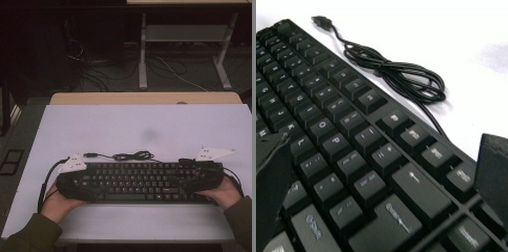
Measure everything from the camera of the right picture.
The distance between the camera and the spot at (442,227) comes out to 12.7cm.
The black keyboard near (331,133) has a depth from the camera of 17.4cm.
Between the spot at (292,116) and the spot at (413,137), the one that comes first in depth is the spot at (413,137).
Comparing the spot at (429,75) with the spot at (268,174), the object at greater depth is the spot at (429,75).
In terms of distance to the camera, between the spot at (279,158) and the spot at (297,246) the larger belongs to the spot at (297,246).
